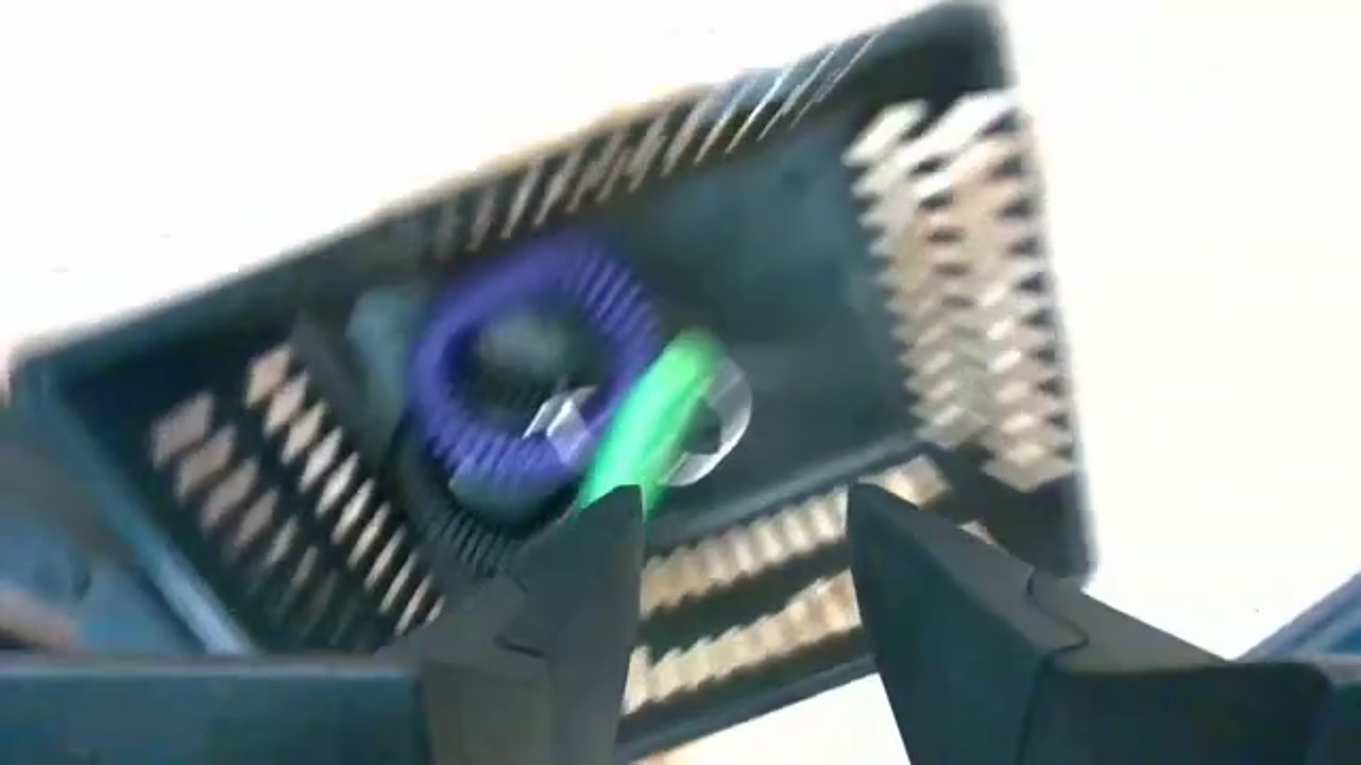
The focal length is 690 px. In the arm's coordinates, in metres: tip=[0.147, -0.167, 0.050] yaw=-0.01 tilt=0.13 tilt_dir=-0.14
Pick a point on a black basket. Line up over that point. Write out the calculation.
Black basket: at (815, 192)
Going straight down, the gripper lands at: (704, 396)
Offset right in the picture ≈ 0.027 m
Offset up in the picture ≈ 0.043 m
Picture right, in the arm's axes = (cos(yaw), sin(yaw)) = (cos(-0.01), sin(-0.01)) = (1.000, -0.010)
Picture up, in the arm's axes = (-sin(yaw), cos(yaw)) = (0.010, 1.000)
Move = offset right × picture right + offset up × picture up = 0.027 × (1.000, -0.010) + 0.043 × (0.010, 1.000) = (0.027, 0.043) m
New position = tip + move = (0.147, -0.167) + (0.027, 0.043) = (0.174, -0.124) m
Distance to move = √(0.027² + 0.043²) = 0.051 m
Lined up to begin with (within 0.02 m)? 0.051 ≥ 0.02, so no
